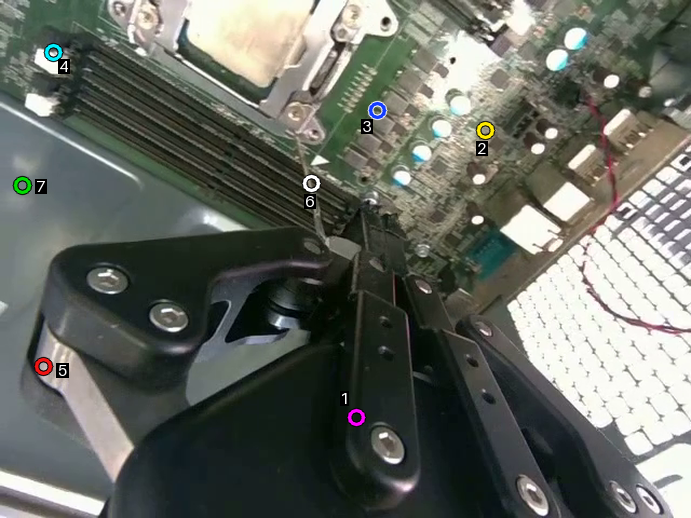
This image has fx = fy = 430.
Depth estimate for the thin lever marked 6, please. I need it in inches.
8.3
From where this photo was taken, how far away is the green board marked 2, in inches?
7.7
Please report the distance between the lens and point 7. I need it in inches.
7.5
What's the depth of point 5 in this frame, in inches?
2.8
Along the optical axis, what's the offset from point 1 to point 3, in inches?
4.9
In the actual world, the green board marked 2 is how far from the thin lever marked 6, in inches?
3.3
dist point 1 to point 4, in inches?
7.5
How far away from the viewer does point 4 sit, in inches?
6.7
